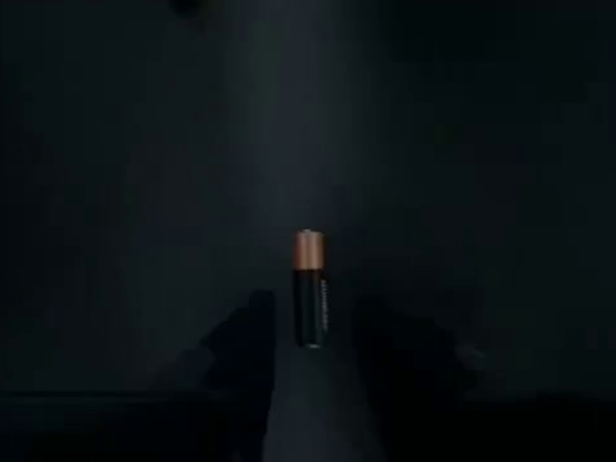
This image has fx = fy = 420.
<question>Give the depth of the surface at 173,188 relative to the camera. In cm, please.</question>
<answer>19.7cm</answer>
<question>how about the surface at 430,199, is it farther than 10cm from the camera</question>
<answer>yes</answer>
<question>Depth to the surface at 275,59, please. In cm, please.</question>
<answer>19.9cm</answer>
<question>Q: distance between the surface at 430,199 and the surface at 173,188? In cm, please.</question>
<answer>11.9cm</answer>
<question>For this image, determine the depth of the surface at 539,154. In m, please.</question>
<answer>0.186m</answer>
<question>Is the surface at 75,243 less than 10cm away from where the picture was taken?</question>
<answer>no</answer>
